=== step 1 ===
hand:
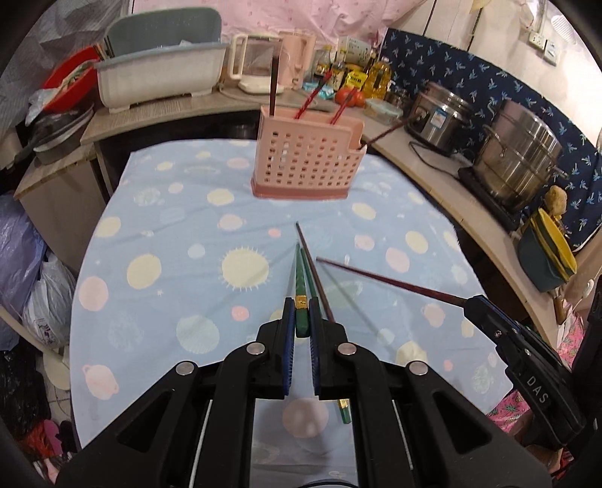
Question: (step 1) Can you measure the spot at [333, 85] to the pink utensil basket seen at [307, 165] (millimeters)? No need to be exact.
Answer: roughly 882mm

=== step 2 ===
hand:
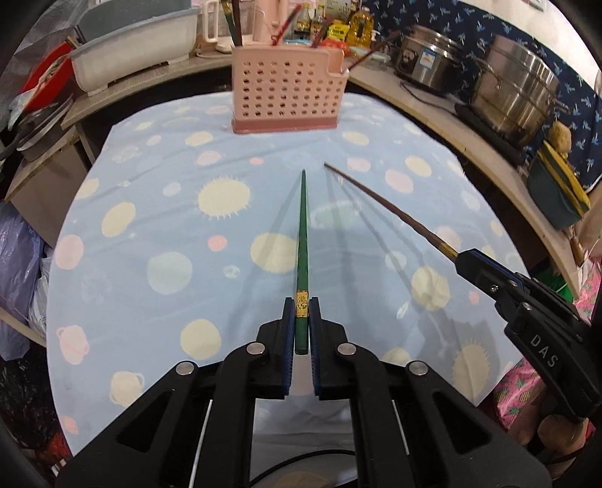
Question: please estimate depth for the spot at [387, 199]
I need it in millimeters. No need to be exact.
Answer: It's roughly 286mm from the lens.

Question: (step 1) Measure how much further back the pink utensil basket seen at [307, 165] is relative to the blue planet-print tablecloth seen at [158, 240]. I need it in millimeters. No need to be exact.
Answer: Around 78mm deeper.

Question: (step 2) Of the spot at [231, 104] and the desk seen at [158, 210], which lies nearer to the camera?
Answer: The desk seen at [158, 210] is closer to the camera.

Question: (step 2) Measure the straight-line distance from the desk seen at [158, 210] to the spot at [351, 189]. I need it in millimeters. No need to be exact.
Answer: Somewhere around 240mm.

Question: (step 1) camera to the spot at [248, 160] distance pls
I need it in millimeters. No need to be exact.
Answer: Depth: 467mm.

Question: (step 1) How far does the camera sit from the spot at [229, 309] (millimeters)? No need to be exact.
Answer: Approximately 252mm.

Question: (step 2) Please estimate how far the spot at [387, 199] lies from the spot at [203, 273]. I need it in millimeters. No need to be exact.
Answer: Approximately 236mm.

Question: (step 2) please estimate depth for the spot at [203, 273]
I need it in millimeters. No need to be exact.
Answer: Maybe 198mm.

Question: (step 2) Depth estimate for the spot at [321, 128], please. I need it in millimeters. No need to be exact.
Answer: It's about 373mm away.

